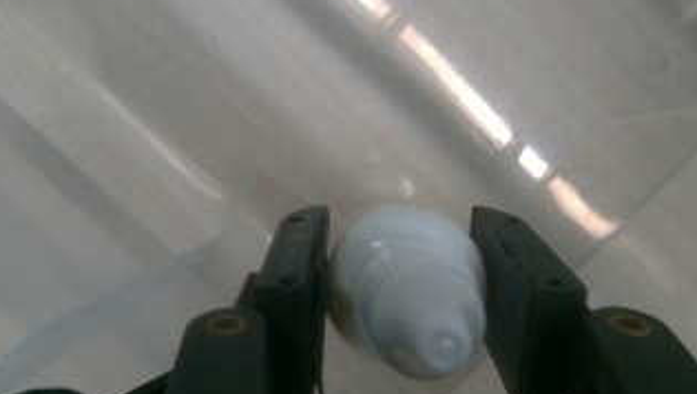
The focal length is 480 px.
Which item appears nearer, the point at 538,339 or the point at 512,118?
the point at 538,339

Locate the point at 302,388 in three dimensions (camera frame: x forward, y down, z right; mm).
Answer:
(74, 30, -7)

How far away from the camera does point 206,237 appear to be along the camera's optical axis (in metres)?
0.161

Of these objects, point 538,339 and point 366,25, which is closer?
point 538,339

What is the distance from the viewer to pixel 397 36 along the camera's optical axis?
5.98 inches

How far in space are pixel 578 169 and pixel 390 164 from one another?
0.200 feet

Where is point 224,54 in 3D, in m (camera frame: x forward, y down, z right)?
(0.154, -0.045, -0.039)

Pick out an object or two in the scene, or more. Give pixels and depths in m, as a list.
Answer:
- small white plastic bottle [408,302]: 0.074 m

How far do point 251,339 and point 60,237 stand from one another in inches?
5.08

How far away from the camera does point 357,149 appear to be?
0.156 metres

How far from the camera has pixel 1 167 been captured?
161 millimetres

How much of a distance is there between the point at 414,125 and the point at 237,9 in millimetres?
66

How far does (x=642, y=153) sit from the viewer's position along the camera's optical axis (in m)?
0.154

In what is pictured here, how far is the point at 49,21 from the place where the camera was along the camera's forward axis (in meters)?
0.154

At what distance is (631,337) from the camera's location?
0.065m

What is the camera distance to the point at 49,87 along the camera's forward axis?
0.157 metres

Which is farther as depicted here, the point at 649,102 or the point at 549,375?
the point at 649,102

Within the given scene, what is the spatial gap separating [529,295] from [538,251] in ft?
0.046
